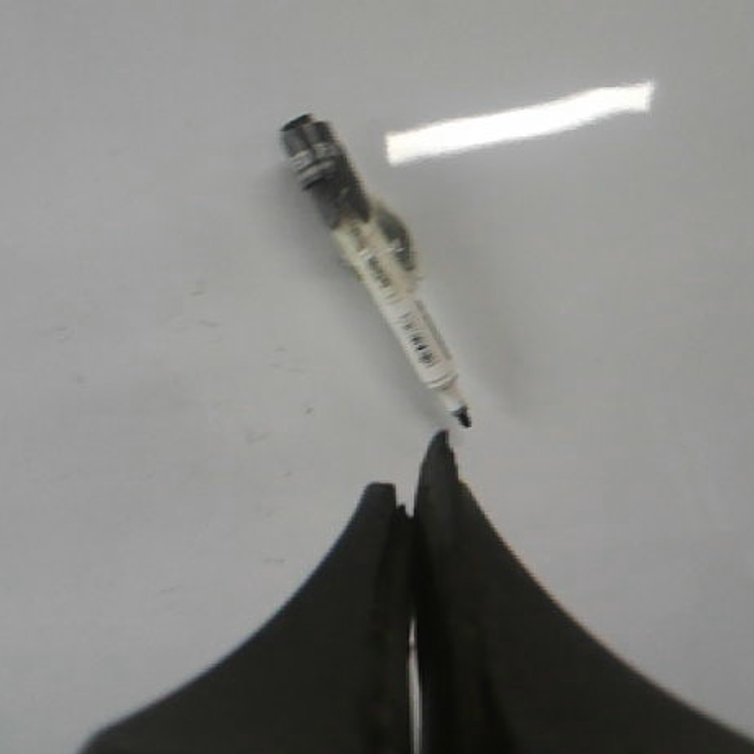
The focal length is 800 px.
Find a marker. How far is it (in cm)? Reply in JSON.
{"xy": [370, 235], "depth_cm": 30.2}
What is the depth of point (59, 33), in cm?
30.4
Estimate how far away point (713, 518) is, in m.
0.363
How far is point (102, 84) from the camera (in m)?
0.309
